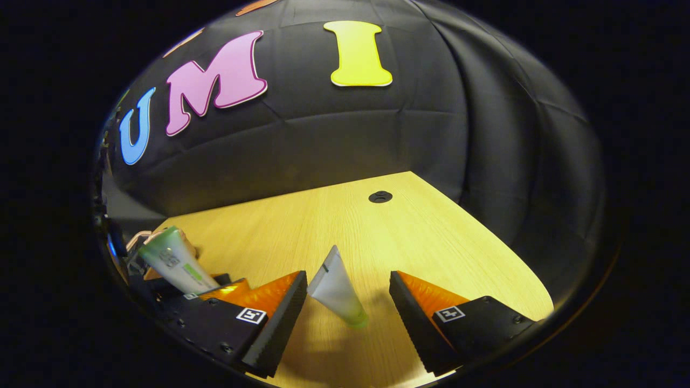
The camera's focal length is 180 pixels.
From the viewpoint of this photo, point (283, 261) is 10 inches away.
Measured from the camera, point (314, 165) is 18 inches away.
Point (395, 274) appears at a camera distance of 5 inches.
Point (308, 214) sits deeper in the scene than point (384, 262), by 6 inches.
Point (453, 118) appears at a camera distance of 16 inches.
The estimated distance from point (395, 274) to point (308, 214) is 11 inches.
